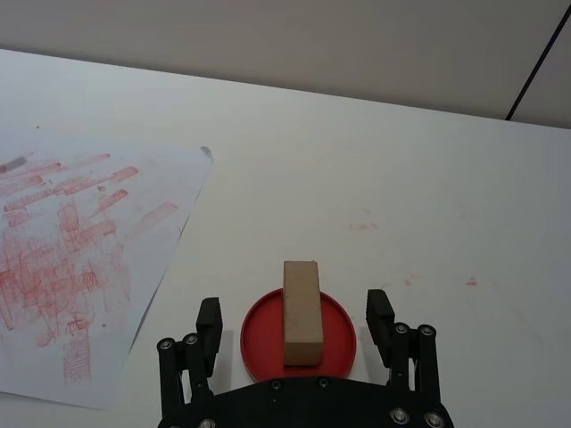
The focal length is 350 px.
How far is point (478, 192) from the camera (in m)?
0.288
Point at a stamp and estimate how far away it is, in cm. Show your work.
Location: (302, 299)
Endpoints: (301, 262), (304, 366)
Size in the image = √((304 − 301)² + (366 − 262)²) = 104 px
Real size ≈ 5.5 cm
Depth = focal length × real size ÷ size in the image = 350 × 5.5 ÷ 104 = 18.5 cm
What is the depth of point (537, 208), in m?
0.277
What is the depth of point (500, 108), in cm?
35.8
